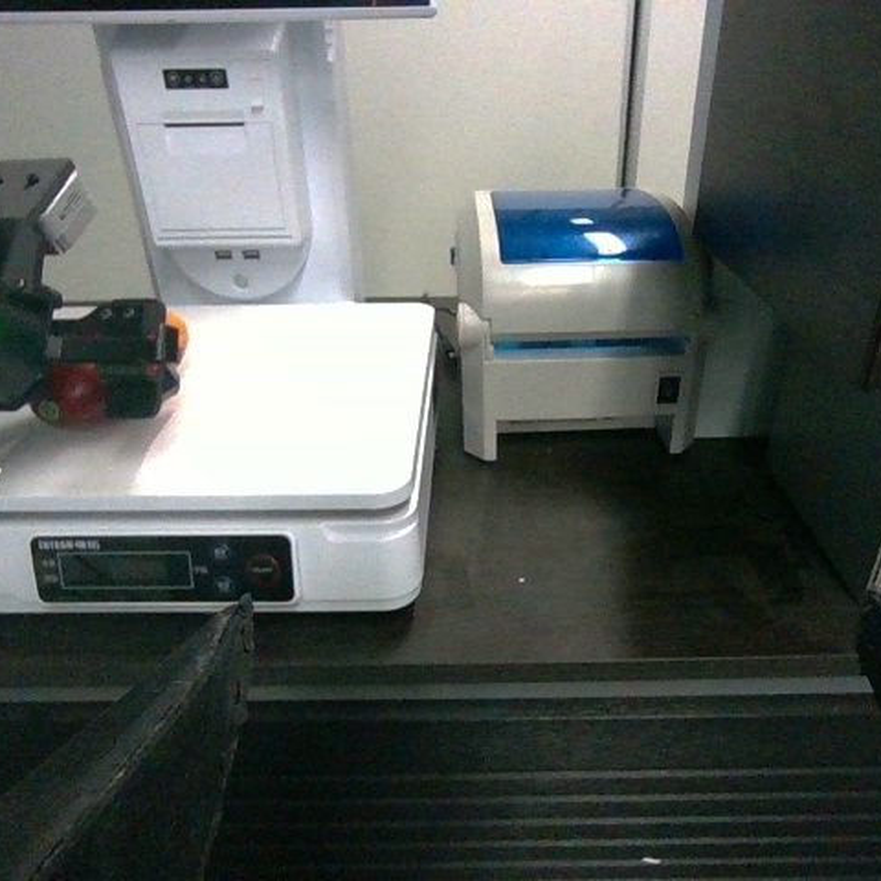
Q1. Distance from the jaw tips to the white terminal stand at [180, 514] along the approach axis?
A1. 21.8 centimetres

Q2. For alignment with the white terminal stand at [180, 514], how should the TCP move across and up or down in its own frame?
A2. 15.6 centimetres to the left, then 13.4 centimetres down

